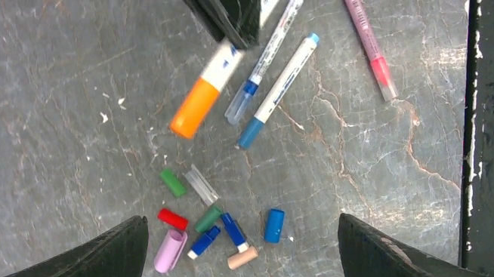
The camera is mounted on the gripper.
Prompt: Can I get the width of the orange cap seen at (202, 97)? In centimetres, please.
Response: 1.2 centimetres

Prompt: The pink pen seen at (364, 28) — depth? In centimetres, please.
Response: 29.0 centimetres

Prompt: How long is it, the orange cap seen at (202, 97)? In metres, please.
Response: 0.031 metres

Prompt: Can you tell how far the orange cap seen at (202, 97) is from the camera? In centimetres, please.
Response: 16.7 centimetres

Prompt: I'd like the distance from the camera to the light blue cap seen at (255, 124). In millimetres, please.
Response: 309 millimetres

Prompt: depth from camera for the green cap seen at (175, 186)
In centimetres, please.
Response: 32.7 centimetres

